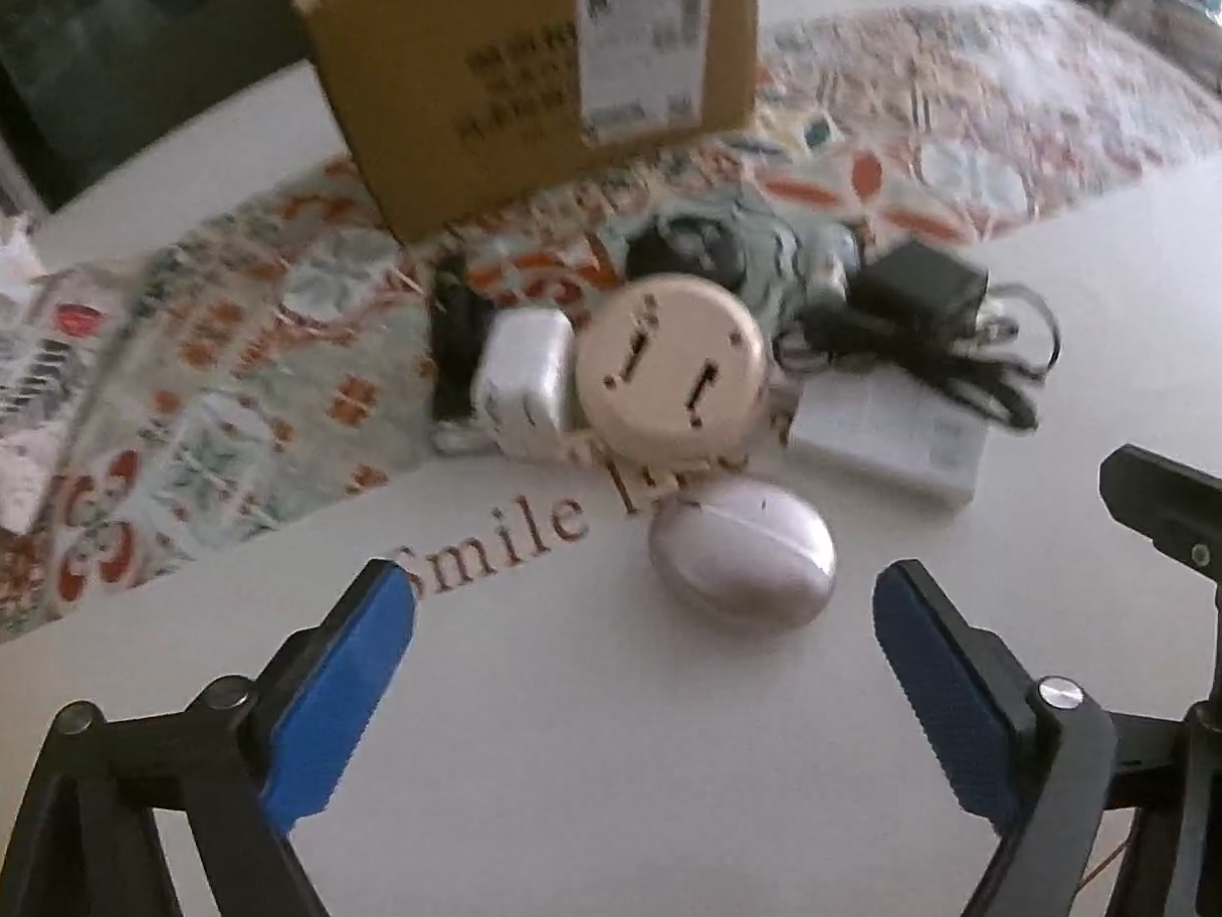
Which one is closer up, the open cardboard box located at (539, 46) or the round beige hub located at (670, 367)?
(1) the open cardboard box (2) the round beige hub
(2) the round beige hub

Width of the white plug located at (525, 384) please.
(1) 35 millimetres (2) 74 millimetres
(1) 35 millimetres

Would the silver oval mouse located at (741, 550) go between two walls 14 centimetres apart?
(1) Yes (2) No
(1) Yes

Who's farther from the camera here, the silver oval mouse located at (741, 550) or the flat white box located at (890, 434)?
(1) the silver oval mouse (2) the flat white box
(2) the flat white box

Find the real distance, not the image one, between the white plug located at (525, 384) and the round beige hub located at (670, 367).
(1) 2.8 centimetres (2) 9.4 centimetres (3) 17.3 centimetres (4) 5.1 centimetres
(4) 5.1 centimetres

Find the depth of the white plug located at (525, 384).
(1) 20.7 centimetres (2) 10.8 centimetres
(1) 20.7 centimetres

